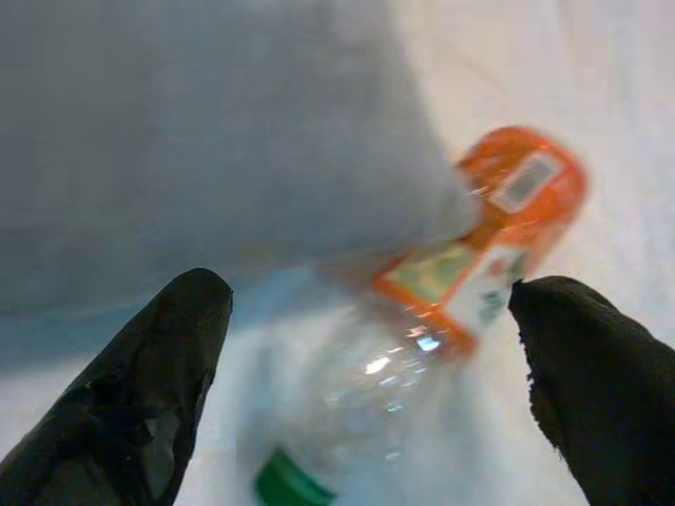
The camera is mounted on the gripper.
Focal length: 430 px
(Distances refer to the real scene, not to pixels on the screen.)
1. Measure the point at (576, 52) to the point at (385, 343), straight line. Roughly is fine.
22 cm
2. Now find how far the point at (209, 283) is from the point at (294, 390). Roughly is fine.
11 cm
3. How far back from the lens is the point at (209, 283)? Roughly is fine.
9 cm
